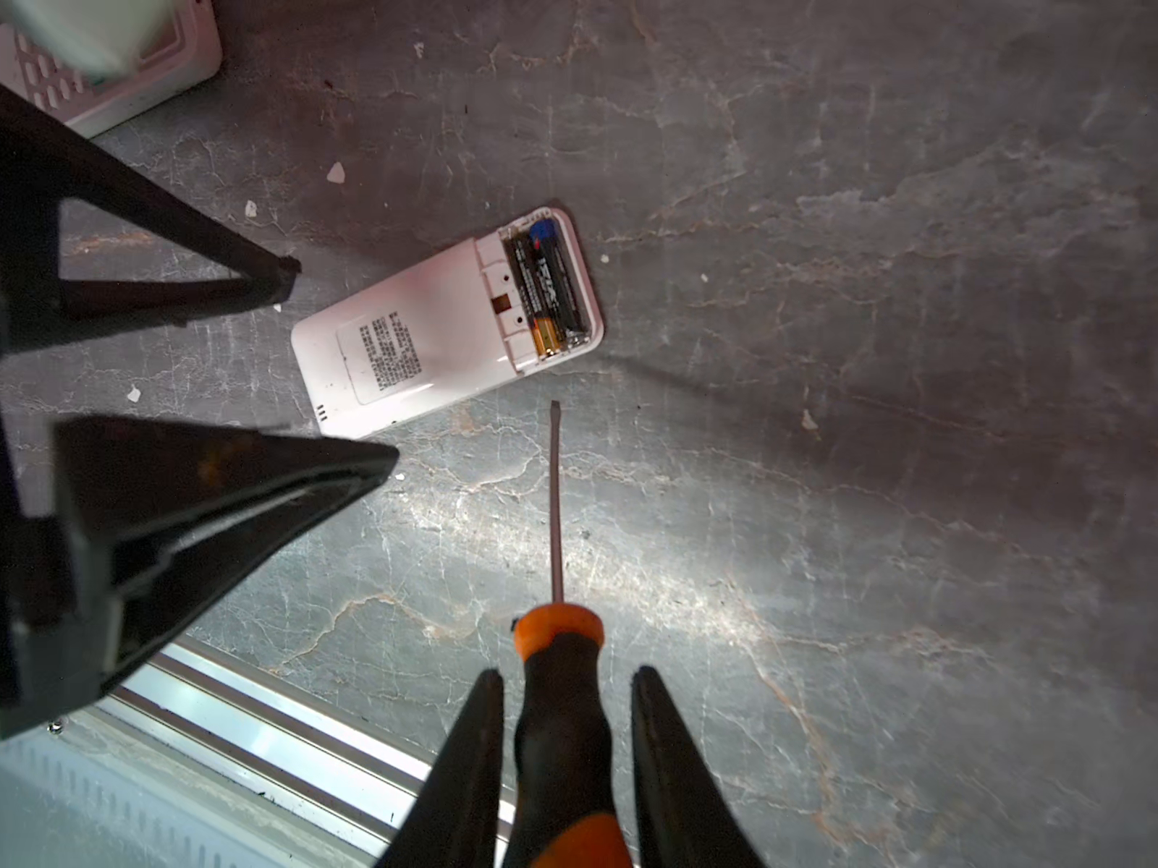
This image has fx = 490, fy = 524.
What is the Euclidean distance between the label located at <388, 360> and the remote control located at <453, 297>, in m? 0.037 m
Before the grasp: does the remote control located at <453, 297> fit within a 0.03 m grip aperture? nope
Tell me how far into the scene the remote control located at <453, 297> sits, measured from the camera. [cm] 19.0 cm
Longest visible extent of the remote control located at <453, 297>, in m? 0.128 m
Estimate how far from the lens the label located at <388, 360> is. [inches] 7.9 in
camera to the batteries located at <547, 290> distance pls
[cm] 18.8 cm
